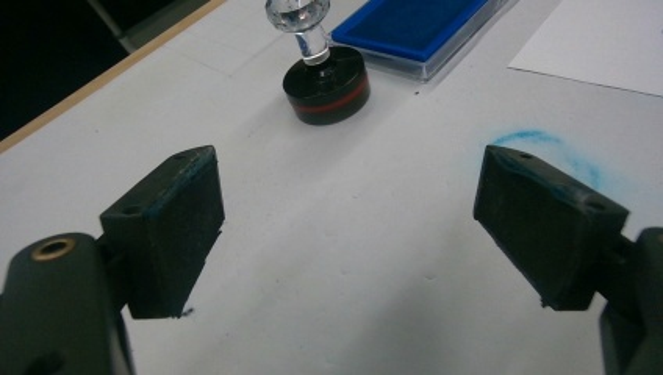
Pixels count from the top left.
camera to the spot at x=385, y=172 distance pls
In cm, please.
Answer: approx. 17.6 cm
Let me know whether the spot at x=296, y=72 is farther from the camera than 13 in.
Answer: no
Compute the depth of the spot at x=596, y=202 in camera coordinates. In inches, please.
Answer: approx. 2.7 in
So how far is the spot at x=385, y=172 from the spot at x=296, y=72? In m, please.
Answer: approx. 0.089 m
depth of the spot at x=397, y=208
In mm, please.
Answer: approx. 161 mm
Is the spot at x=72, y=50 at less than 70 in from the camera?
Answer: yes
